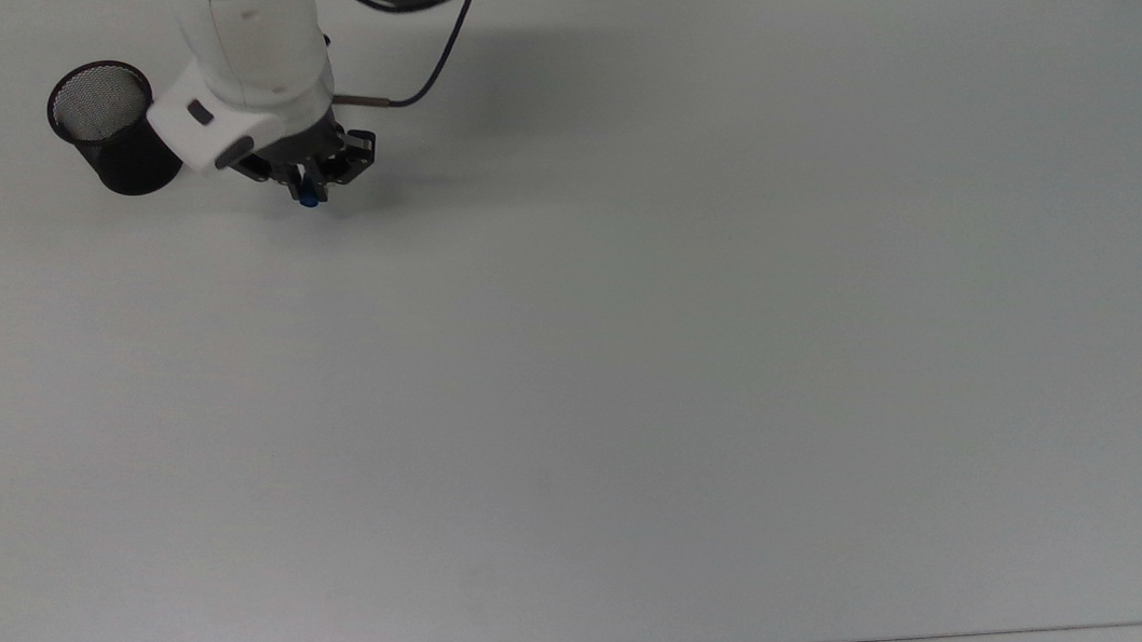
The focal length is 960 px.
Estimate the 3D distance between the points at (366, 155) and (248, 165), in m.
0.10
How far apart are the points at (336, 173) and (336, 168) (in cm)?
0.4
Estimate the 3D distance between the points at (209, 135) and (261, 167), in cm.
16.7
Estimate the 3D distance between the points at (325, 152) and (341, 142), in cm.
1.7
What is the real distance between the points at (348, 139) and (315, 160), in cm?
3.2
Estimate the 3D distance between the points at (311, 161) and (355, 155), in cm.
3.8
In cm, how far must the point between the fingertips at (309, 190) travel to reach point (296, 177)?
2.4
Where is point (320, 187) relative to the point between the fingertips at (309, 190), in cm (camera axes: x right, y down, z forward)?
1.8, -0.1, -2.9
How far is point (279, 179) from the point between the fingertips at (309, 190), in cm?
5.3
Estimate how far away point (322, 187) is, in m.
0.87
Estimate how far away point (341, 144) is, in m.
0.79
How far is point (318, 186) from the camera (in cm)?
85.4
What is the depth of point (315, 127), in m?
0.73
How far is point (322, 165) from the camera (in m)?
0.83
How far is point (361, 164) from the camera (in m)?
0.82
